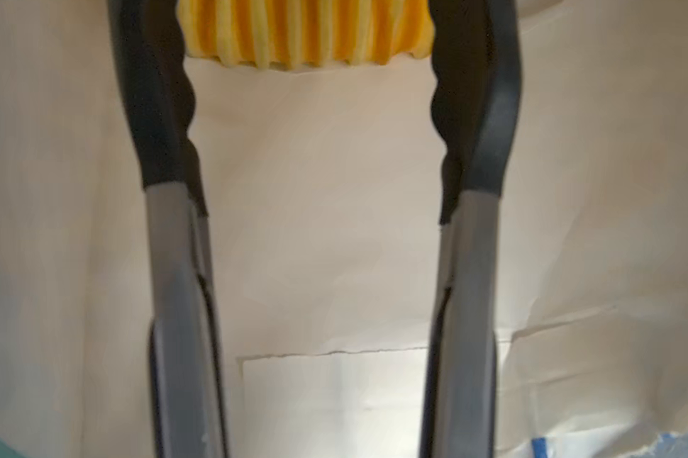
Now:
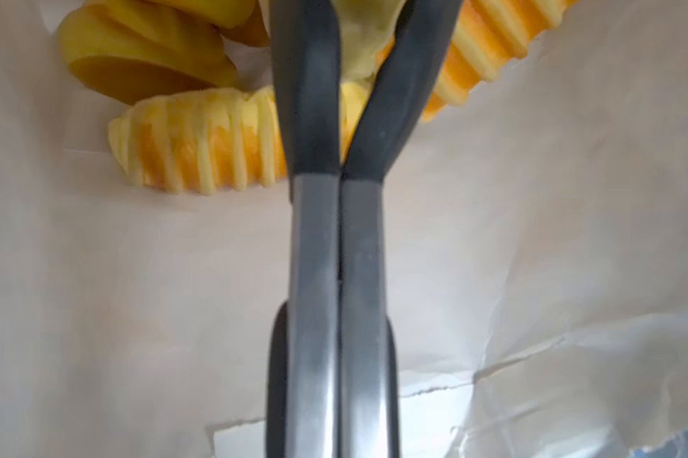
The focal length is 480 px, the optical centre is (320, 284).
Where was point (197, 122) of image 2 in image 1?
moved
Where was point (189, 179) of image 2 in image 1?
moved
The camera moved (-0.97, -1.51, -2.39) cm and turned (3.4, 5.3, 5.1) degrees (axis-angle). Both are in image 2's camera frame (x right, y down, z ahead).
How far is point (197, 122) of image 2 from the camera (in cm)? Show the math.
In image 1: it moved, so can't triangulate
Depth ≈ 18.7 cm
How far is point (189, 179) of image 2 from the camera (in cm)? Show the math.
In image 1: it moved, so can't triangulate
Depth ≈ 19.6 cm
